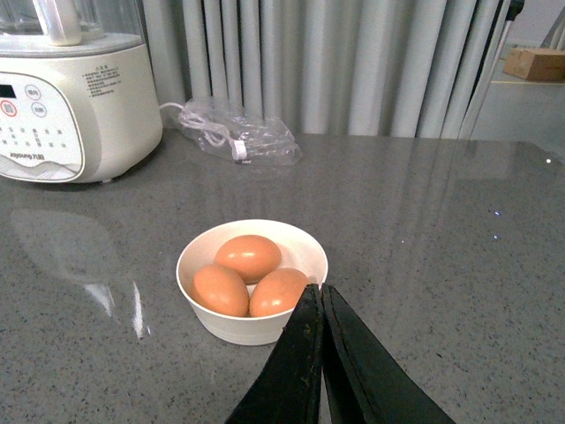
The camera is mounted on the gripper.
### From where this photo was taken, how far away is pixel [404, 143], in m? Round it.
Depth: 0.65 m.

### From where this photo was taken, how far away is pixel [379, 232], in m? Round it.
Depth: 0.40 m.

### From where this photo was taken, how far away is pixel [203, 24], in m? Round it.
Depth: 0.61 m.

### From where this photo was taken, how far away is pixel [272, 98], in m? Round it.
Depth: 0.67 m.

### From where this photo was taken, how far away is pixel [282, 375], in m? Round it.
Depth: 0.07 m.

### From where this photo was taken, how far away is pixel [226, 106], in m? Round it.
Depth: 0.62 m.

